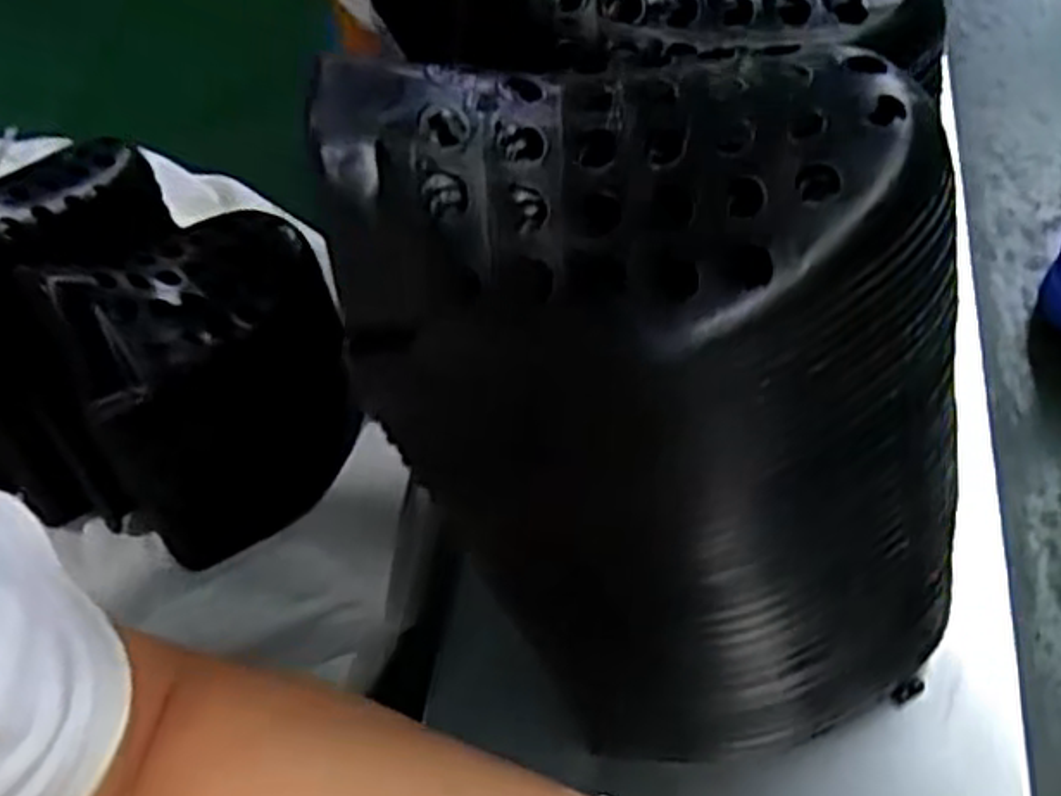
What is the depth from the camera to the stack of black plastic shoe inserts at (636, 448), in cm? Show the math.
Opposite edges: (662, 66), (658, 762)
Actual span across the view ~ 20.3 cm
Span in the image = sqrt((662 - 658)**2 + (762 - 66)**2) = 696 px
Focal length ~ 1040 px
Distance from the camera = focal length * actual span / span in the image = 1040 * 20.3 / 696 = 30.3 cm
